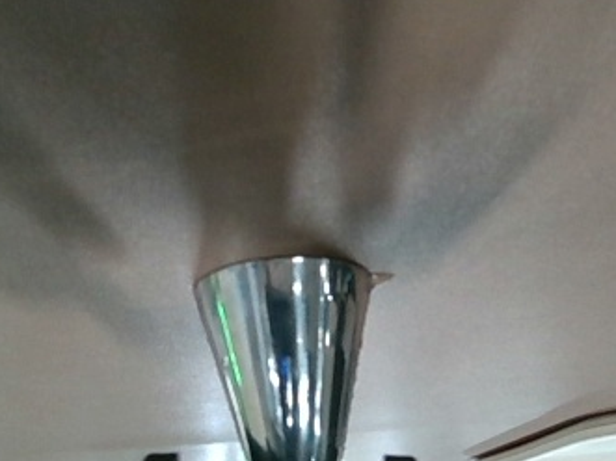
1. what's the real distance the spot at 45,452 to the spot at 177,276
Close to 27.7 cm.
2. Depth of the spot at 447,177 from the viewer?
About 12.0 cm from the camera.
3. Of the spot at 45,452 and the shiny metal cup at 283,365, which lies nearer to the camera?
the shiny metal cup at 283,365
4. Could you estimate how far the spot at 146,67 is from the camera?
Roughly 8.7 cm from the viewpoint.
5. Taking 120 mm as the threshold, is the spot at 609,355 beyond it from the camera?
Yep.
